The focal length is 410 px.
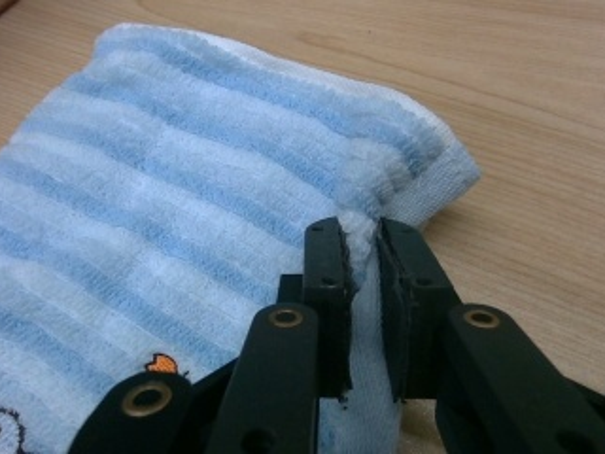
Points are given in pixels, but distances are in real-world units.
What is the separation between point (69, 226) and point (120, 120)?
34 millimetres

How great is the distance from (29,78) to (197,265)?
0.151 meters

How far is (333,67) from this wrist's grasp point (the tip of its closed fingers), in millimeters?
81

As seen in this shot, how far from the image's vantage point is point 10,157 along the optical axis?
11.4cm

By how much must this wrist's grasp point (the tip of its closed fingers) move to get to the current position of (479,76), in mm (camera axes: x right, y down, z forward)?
(48, -60, 31)

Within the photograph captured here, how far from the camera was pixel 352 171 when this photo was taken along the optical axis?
0.095m

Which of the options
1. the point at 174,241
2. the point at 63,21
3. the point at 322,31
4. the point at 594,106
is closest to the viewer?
the point at 174,241

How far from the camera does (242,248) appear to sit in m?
0.093

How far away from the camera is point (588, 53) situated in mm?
140

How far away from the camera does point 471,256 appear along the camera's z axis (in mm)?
112

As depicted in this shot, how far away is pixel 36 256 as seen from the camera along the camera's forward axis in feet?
0.321

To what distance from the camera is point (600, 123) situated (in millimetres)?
125

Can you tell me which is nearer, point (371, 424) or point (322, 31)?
point (371, 424)

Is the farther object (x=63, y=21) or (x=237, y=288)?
(x=63, y=21)

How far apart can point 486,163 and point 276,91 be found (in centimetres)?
6.8

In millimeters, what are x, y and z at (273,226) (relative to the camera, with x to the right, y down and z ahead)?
(-7, 0, 95)

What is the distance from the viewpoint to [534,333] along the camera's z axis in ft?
0.325

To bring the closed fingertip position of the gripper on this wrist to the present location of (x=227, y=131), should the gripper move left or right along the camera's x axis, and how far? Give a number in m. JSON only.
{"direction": "left", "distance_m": 0.034}

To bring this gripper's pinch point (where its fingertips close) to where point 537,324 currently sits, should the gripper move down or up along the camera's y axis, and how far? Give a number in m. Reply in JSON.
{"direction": "down", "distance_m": 0.018}

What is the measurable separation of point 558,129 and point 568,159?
0.039ft

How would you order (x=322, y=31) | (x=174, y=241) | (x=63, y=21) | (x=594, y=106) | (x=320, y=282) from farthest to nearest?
(x=63, y=21) > (x=322, y=31) > (x=594, y=106) > (x=174, y=241) > (x=320, y=282)

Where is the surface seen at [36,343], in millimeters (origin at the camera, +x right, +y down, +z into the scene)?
(-56, 25, 89)

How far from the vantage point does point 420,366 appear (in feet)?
0.231

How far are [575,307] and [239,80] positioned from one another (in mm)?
109

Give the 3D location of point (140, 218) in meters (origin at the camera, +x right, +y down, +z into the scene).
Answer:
(-0.038, -0.002, 0.100)

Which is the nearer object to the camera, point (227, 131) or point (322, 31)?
point (227, 131)

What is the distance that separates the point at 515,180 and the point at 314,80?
66mm
